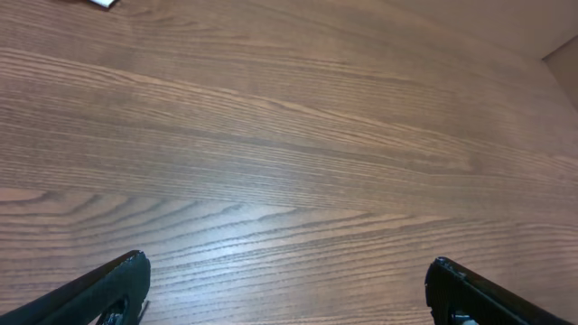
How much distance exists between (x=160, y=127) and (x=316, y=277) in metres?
0.248

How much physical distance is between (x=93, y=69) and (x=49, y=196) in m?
0.159

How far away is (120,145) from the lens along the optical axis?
0.314 metres

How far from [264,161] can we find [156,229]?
14.6 centimetres

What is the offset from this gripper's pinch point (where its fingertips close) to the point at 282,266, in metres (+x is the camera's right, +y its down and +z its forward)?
(-0.007, 0.079, 0.224)

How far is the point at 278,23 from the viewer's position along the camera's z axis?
1.672 ft

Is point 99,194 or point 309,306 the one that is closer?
point 99,194

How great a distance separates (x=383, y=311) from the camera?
0.339m

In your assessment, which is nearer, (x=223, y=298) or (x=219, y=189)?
(x=223, y=298)

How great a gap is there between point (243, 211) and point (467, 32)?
2.692 feet

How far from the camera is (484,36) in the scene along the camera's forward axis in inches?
31.94

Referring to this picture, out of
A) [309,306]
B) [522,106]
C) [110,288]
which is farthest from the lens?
[522,106]

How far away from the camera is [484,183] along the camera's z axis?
519mm

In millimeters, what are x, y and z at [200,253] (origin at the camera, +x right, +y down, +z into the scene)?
(-90, 91, 295)

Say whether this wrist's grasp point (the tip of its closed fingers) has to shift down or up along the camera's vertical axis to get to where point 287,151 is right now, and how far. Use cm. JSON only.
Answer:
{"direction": "up", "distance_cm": 5.0}

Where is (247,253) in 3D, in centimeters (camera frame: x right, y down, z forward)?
(-4.5, 9.6, 31.2)

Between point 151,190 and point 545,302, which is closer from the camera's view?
point 151,190

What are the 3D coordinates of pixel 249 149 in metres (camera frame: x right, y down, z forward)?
(-0.051, -0.018, 0.371)

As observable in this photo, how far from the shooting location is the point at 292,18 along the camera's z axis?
530mm

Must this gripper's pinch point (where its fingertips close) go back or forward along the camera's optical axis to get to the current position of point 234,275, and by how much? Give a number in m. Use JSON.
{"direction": "forward", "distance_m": 0.202}

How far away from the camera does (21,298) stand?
23.1 centimetres

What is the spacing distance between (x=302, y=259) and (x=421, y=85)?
0.447 metres

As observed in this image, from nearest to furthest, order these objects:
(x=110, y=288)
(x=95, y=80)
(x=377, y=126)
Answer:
(x=110, y=288), (x=95, y=80), (x=377, y=126)

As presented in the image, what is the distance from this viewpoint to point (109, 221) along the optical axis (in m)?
0.278

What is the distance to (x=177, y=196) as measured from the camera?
0.312 m

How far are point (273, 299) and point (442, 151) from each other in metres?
0.393

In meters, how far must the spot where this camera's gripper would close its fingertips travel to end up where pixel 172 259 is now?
0.227
